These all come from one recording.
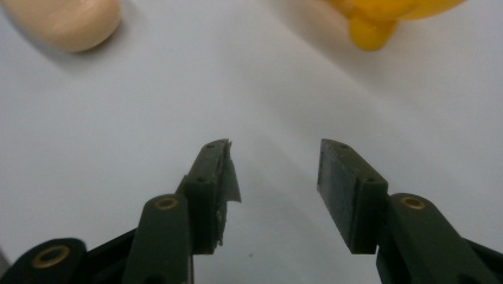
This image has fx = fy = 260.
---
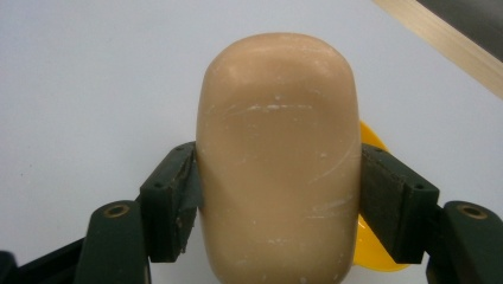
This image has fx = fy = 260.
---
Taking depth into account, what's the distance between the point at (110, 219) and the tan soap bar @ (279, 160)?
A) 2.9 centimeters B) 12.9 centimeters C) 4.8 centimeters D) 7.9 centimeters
C)
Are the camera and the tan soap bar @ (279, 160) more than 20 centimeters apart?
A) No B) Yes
A)
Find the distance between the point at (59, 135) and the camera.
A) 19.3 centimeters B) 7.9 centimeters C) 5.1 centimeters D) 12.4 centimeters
A)
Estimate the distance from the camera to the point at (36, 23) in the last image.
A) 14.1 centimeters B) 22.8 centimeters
B)
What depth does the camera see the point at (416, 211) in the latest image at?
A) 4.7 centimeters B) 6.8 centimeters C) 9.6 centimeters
B)
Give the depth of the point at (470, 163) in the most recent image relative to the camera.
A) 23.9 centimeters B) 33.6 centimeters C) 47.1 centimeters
A)
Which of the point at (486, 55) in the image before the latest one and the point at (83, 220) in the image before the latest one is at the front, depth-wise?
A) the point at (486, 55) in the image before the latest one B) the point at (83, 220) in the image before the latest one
B)
